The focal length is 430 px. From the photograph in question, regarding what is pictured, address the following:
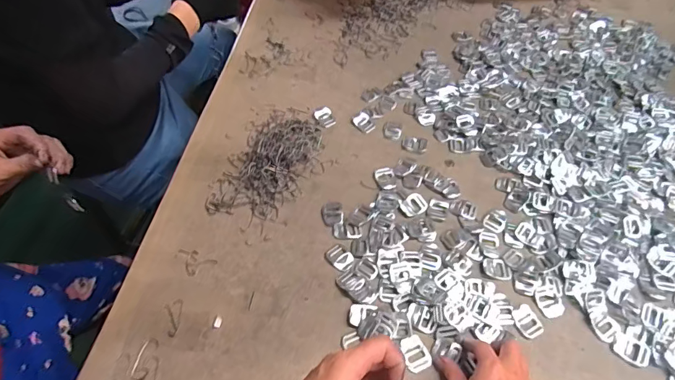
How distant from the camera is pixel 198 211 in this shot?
612 millimetres

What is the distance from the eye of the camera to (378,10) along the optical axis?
0.907m

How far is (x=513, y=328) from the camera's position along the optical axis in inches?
20.12

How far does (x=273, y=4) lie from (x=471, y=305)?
0.729 metres

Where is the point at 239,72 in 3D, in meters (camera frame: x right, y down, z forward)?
(-0.174, -0.210, 0.787)

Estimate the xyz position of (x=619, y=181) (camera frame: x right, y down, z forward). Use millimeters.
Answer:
(427, -13, 634)

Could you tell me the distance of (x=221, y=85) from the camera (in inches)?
30.45

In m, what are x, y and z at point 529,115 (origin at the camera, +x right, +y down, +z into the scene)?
(0.329, -0.127, 0.723)

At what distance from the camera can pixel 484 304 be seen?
520mm

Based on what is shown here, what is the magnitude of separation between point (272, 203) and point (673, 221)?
0.572 metres

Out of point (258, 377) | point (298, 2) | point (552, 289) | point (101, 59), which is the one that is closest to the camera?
point (258, 377)

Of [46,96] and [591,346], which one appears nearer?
[591,346]

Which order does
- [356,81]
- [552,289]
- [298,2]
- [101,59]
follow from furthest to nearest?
[298,2] → [356,81] → [101,59] → [552,289]

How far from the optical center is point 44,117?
2.102ft

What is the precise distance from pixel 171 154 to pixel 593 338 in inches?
27.76

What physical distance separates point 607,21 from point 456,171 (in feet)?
1.805

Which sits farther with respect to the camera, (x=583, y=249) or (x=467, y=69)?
(x=467, y=69)

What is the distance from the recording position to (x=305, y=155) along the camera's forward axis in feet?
2.200

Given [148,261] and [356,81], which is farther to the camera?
[356,81]

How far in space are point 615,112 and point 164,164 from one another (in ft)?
2.604

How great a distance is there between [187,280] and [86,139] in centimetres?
31.5

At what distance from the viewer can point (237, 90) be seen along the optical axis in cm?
76.2

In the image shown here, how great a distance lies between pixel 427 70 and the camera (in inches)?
31.20
